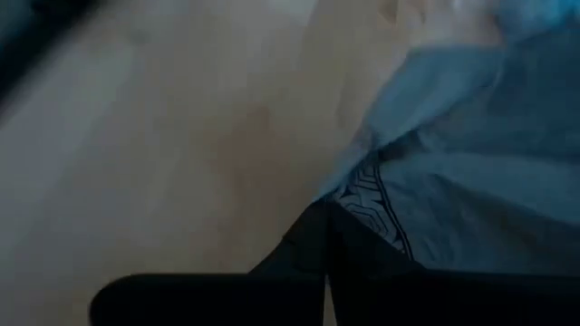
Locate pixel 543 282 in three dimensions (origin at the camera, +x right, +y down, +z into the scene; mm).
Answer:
(30, 14, 35)

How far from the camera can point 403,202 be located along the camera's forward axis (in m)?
0.161

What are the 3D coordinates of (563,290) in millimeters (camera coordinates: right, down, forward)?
(33, 15, 35)

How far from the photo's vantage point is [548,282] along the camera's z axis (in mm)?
35

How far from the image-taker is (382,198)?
0.158 metres

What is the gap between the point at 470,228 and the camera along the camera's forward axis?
0.163 m

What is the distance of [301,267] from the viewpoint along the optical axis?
61 mm

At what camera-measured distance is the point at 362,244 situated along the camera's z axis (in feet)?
0.232

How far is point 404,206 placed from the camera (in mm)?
161

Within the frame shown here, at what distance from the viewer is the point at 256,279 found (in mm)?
37

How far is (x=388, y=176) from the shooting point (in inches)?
6.37
